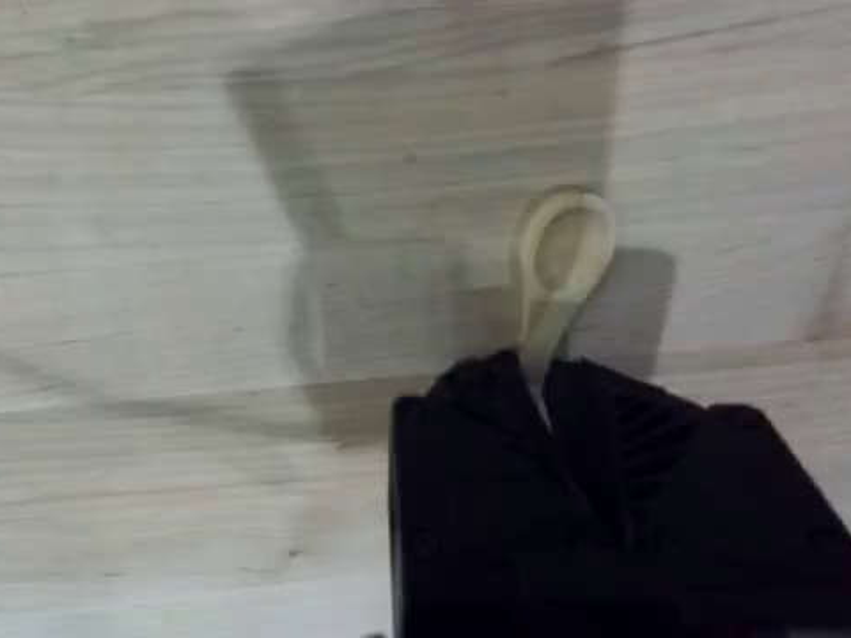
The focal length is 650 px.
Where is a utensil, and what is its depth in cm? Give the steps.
Position in the image: (561, 266)
Edge pixels: (515, 340), (591, 190)
Size in the image = √((591 − 515)² + (340 − 190)²) = 168 px
Real size ≈ 5.1 cm
Depth = focal length × real size ÷ size in the image = 650 × 5.1 ÷ 168 = 19.7 cm
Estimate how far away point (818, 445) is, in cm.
22.9
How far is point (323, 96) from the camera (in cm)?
15.4
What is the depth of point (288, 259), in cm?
17.5
